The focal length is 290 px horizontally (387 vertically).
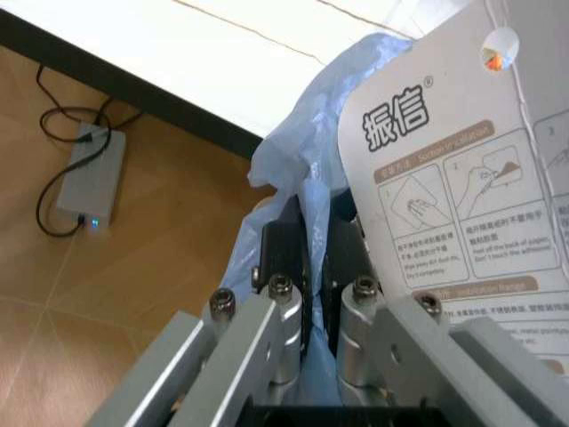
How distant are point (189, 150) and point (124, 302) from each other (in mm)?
478

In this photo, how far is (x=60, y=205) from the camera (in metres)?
0.82

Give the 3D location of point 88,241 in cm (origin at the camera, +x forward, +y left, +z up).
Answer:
(85.9, 58.6, -5.6)

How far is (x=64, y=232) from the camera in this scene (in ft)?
2.75

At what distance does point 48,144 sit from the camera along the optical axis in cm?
90.1

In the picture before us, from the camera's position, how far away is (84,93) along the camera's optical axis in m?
1.00

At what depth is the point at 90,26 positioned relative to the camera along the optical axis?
7.87 inches

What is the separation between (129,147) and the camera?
39.93 inches

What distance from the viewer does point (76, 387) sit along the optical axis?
2.397 feet

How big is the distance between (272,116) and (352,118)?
12.7 cm

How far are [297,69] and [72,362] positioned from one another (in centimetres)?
83.2

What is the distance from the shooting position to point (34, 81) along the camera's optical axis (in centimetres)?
94.8

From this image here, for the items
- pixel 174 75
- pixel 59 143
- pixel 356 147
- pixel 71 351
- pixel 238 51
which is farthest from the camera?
pixel 59 143

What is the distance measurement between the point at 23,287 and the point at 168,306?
14.40 inches

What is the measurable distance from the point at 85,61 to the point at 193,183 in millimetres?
874

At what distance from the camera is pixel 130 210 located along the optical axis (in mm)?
942

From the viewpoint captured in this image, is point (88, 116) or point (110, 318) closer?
point (110, 318)

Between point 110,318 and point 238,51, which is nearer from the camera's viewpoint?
point 238,51

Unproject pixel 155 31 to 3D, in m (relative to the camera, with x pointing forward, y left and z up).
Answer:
(0.220, 0.099, 0.107)

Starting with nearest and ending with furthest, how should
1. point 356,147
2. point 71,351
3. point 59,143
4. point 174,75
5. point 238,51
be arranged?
point 356,147, point 174,75, point 238,51, point 71,351, point 59,143

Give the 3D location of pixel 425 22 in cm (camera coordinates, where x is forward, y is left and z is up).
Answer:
(43.6, -21.7, 22.2)

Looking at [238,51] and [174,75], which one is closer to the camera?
[174,75]

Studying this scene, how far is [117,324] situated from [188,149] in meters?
0.53
